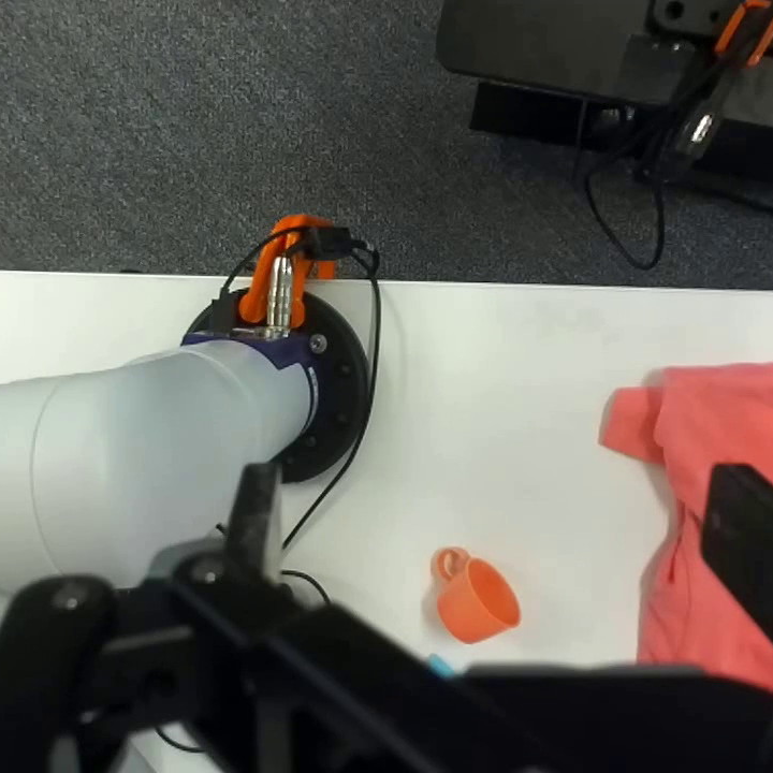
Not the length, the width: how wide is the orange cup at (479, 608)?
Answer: Close to 2.2 inches.
